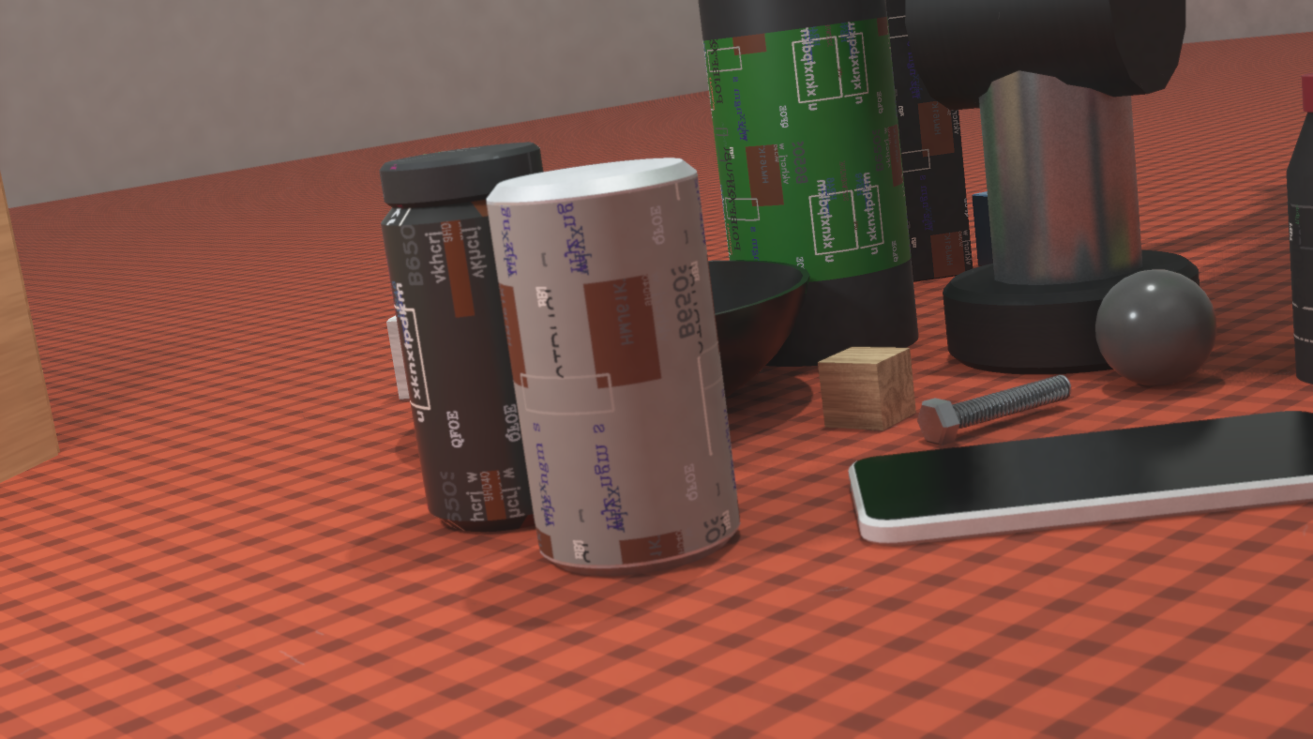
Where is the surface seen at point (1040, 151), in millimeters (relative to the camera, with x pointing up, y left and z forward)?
(92, -162, 677)

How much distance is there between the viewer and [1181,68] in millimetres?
2550

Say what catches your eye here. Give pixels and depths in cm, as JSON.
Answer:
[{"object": "ball", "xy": [1155, 327], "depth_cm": 61.2}, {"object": "can", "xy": [616, 365], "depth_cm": 47.7}]

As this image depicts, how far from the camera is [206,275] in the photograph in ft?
4.807

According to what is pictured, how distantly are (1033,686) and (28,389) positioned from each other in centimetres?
54.7

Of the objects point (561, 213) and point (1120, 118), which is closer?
point (561, 213)

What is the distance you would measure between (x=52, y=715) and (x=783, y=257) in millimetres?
407

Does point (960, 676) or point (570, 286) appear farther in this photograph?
point (570, 286)

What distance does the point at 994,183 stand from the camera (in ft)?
2.294

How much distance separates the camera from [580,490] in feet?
1.603

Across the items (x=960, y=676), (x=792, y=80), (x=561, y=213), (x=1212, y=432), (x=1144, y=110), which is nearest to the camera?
(x=960, y=676)

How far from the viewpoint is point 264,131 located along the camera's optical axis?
10.991 feet

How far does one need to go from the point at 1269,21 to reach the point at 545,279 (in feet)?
10.127

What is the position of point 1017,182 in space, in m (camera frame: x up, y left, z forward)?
(0.080, -0.154, 0.686)

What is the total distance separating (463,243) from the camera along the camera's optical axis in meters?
0.532

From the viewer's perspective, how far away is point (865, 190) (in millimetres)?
741

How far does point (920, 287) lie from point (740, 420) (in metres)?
0.288

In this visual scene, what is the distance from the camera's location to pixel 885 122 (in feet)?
2.451
